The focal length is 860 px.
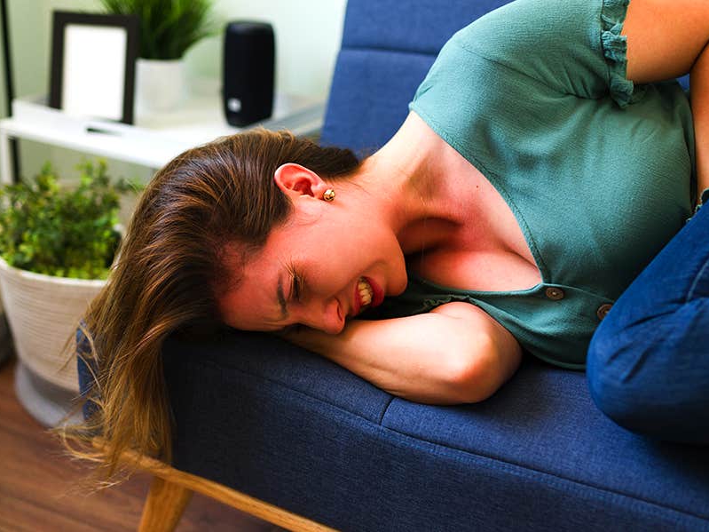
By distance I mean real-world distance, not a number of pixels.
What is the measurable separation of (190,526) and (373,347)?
0.58 metres

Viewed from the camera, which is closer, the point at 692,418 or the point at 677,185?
the point at 692,418

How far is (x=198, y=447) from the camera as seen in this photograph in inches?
44.1

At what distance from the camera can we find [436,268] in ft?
3.87

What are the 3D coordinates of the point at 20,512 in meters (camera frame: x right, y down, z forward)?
(-0.56, 0.41, 1.41)

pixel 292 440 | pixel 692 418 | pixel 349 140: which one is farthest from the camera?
pixel 349 140

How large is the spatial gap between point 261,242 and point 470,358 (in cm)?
27

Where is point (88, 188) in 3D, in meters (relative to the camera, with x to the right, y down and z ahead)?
(-0.52, -0.15, 1.64)

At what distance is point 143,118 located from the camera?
74.6 inches

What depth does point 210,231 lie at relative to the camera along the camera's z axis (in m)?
1.00

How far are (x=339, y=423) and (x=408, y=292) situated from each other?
0.25 m

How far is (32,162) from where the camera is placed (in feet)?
7.81

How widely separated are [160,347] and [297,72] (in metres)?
1.19

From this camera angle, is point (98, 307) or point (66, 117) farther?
point (66, 117)

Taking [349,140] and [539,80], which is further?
[349,140]

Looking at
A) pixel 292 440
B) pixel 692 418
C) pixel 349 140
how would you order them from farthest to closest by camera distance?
pixel 349 140 > pixel 292 440 > pixel 692 418

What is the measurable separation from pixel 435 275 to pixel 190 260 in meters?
0.36

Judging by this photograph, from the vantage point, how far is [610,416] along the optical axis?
91 cm

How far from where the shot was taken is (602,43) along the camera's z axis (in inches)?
43.9

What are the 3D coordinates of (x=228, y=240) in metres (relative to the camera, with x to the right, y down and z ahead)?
(-0.15, -0.03, 1.00)

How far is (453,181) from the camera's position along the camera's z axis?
3.77 feet

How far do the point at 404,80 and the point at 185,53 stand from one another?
721mm

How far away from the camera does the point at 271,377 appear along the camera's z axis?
41.0 inches
